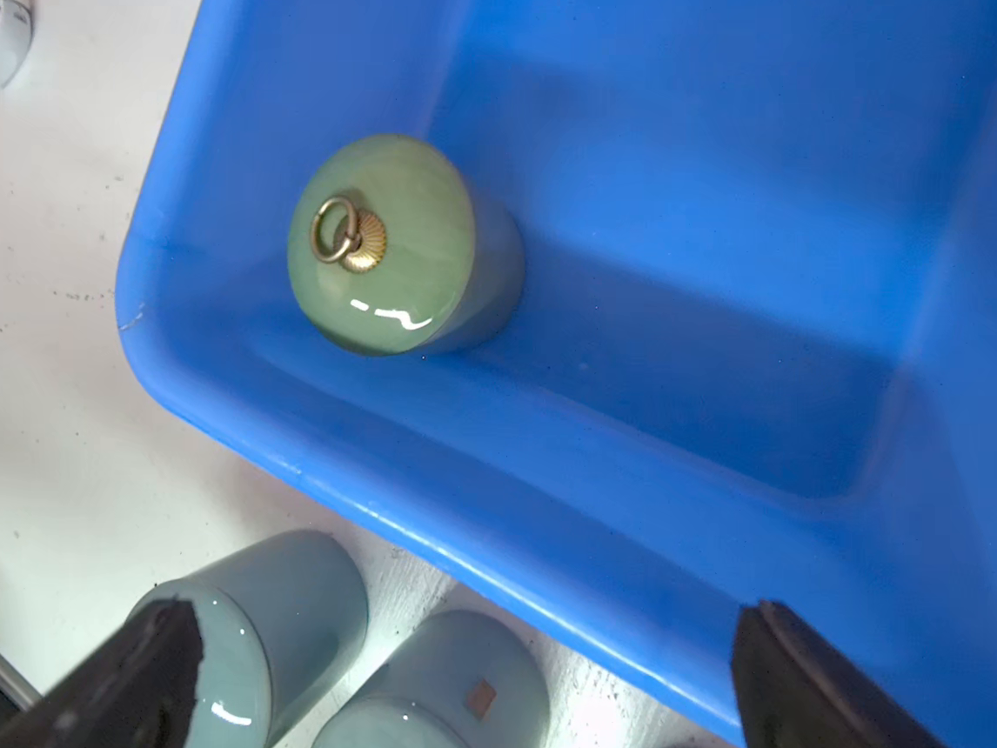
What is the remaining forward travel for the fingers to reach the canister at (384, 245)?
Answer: 5.4 inches
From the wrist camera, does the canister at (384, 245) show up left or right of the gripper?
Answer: left
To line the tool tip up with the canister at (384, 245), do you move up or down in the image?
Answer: up
